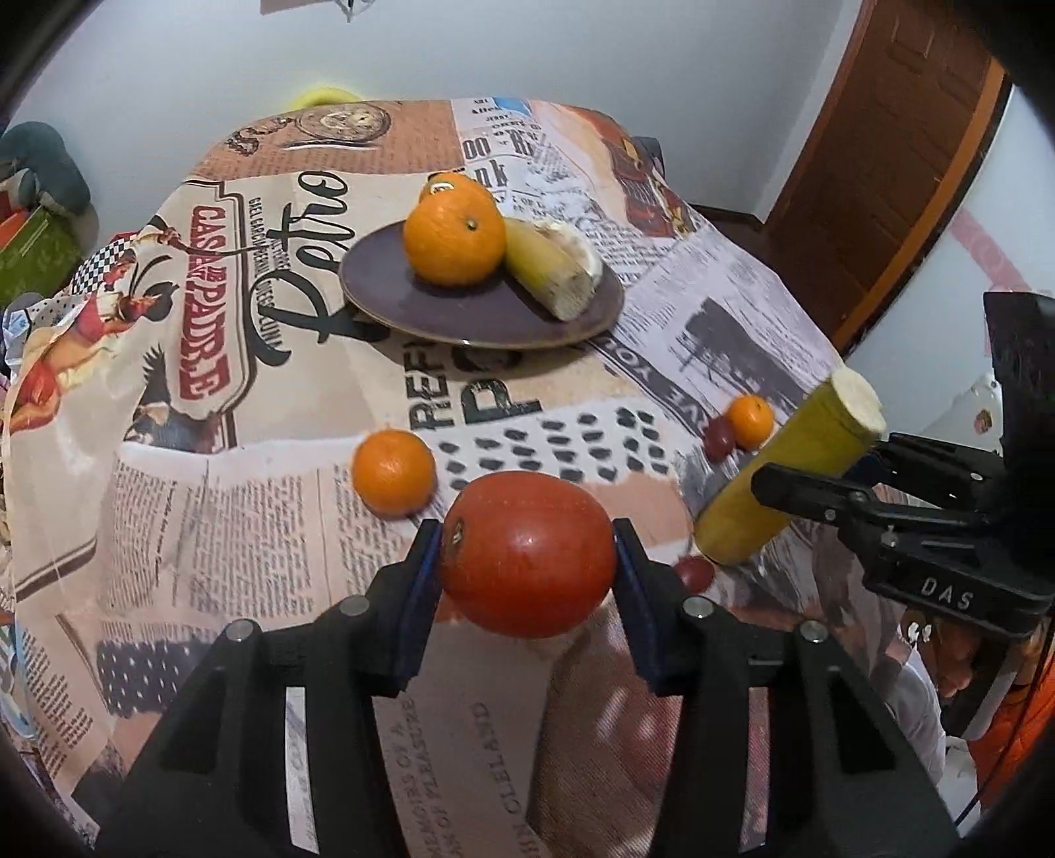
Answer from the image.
Width of the red tomato seen at (x=529, y=546) please.
4.4 cm
Which sits further from the lens, the red tomato seen at (x=529, y=546) or the fruit plate?
The fruit plate
